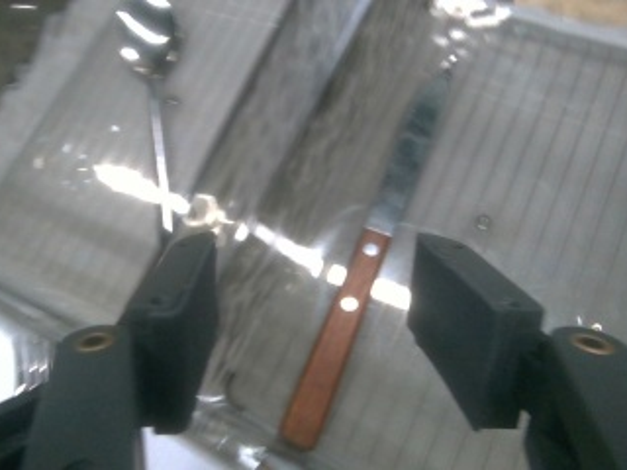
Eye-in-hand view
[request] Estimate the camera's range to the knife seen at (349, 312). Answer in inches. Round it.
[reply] 7 in
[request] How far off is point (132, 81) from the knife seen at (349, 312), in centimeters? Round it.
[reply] 19 cm
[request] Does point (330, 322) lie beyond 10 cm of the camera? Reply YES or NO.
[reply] YES
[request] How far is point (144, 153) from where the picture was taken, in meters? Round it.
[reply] 0.23 m
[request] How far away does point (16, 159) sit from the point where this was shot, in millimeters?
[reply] 234 mm
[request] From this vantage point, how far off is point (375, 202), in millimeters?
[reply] 214 mm
